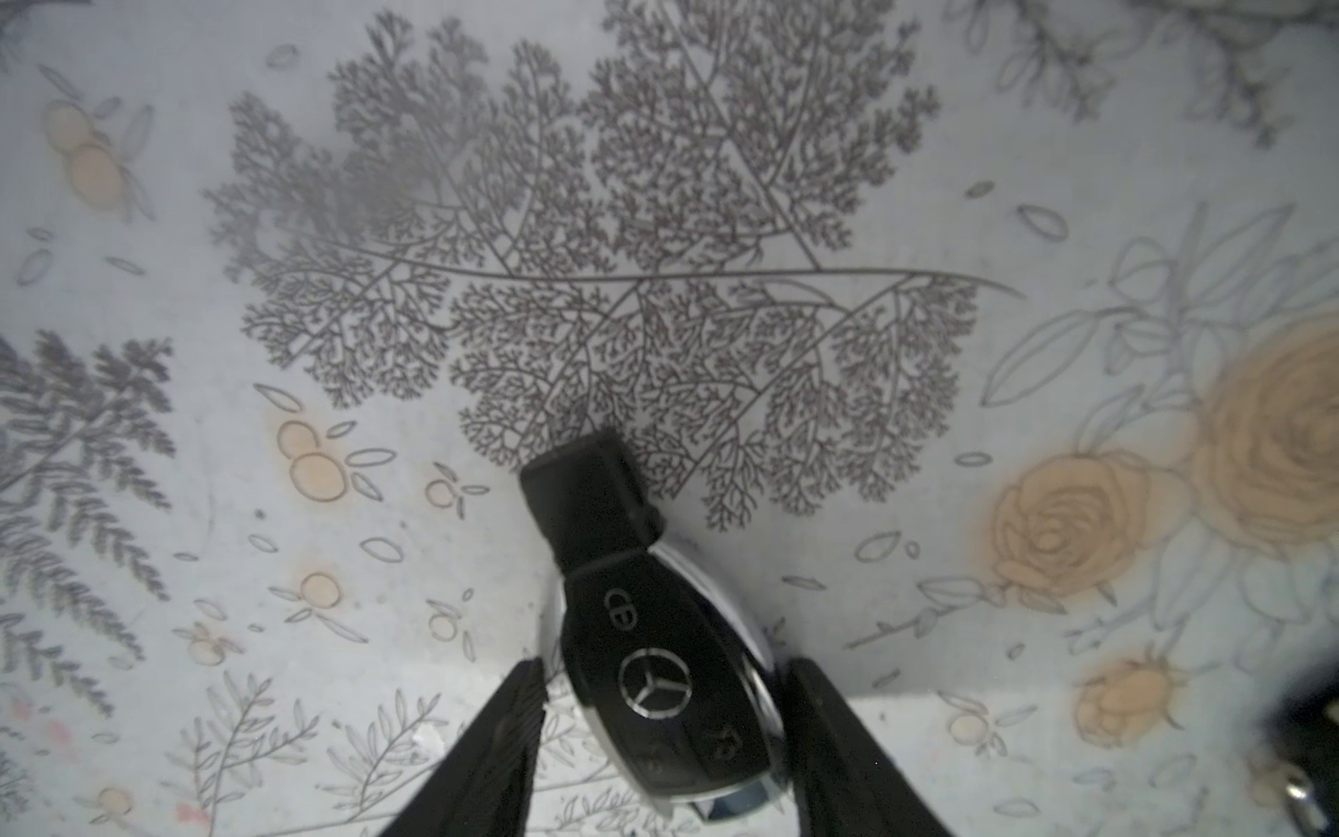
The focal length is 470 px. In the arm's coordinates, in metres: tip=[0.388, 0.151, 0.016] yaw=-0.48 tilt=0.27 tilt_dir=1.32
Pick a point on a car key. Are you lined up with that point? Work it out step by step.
Car key: at (655, 652)
Where the gripper would land: (665, 686)
Offset right in the image ≈ -0.002 m
Offset up in the image ≈ 0.014 m
Image right, in the arm's axes = (cos(yaw), sin(yaw)) = (cos(-0.48), sin(-0.48)) = (0.887, -0.462)
Image up, in the arm's axes = (-sin(yaw), cos(yaw)) = (0.462, 0.887)
Move = offset right * image right + offset up * image up = -0.002 * (0.887, -0.462) + 0.014 * (0.462, 0.887) = (0.005, 0.013) m
New position = tip + move = (0.388, 0.151) + (0.005, 0.013) = (0.393, 0.164) m
Length of the move = sqrt(0.005^2 + 0.013^2) = 0.014 m
Lined up (within 0.02 m)? 0.014 < 0.02, so yes
